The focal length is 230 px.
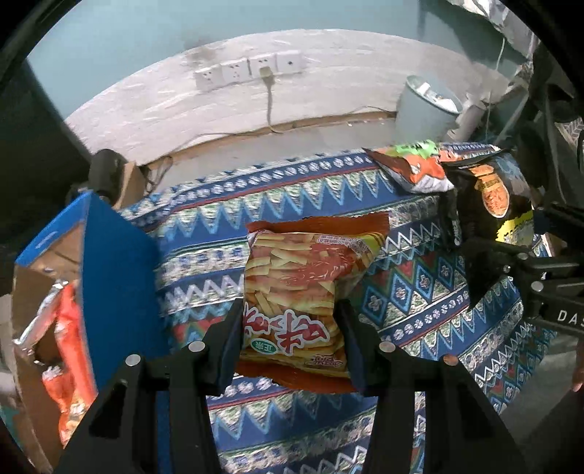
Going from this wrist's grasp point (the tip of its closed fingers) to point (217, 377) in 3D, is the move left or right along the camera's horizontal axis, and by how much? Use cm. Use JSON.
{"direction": "left", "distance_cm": 2.4}

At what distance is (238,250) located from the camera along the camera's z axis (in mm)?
221

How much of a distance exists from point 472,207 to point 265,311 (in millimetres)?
139

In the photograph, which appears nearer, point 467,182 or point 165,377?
point 165,377

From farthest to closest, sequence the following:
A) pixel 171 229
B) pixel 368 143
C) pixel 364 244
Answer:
1. pixel 368 143
2. pixel 171 229
3. pixel 364 244

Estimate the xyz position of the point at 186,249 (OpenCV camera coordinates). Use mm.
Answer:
(-106, 3, 212)

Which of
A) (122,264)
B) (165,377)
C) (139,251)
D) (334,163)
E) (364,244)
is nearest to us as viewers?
(165,377)

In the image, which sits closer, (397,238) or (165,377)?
(165,377)

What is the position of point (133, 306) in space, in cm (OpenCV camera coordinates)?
(-13.7, 5.3, 15.5)

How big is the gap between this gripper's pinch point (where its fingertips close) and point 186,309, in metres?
0.12

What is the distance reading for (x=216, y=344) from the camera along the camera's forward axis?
3.02 inches

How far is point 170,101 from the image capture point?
0.54 meters

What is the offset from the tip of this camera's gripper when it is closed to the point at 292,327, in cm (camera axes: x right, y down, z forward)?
(0.1, 0.0, -4.1)

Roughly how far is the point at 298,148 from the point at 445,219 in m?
0.64

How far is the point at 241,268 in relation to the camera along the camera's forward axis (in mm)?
213

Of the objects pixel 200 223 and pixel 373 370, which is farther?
pixel 200 223

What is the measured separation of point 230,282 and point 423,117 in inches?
30.96

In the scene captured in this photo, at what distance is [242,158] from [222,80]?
0.30 metres

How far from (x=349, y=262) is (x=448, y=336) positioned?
209 mm

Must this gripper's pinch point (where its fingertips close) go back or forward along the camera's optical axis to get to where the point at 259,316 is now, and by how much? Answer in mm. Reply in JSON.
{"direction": "back", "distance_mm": 35}

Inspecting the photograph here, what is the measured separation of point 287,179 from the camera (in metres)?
0.24

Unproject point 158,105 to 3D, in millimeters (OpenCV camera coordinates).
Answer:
(-431, -462, 533)

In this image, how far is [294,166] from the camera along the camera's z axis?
246 mm

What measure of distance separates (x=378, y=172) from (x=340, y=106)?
0.68 metres

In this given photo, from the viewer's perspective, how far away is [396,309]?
8.36 inches

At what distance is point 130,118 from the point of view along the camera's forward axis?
20.61 inches

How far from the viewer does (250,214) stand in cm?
23.5
